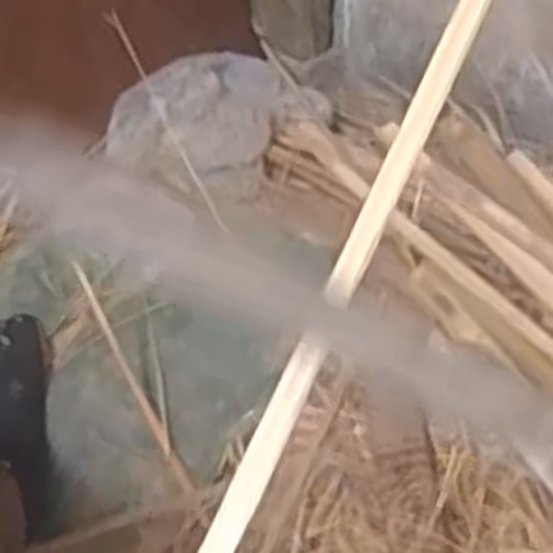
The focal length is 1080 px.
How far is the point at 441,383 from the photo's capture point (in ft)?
1.29

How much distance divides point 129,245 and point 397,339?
782 mm

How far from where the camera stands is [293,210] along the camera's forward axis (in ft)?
4.13

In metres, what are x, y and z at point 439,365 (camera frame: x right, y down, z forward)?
(0.057, 0.031, 0.394)

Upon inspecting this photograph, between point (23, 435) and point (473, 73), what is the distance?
0.62 m

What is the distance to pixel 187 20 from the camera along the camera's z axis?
1.32 metres

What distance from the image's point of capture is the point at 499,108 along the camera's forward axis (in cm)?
119.2

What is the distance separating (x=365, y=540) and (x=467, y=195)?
335 mm

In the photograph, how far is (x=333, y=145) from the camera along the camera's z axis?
1265mm

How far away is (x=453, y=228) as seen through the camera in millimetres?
1126

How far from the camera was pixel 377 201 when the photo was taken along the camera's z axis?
16.08 inches

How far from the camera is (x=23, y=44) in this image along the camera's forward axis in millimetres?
1147

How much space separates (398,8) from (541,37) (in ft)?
0.82

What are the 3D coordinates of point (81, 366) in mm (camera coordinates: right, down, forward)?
(-178, 82, 989)

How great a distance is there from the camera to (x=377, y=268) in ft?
3.68

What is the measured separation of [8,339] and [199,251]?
0.23 metres

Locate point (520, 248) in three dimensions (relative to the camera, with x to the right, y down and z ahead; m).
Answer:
(0.217, -0.027, 0.987)

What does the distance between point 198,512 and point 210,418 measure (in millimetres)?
82
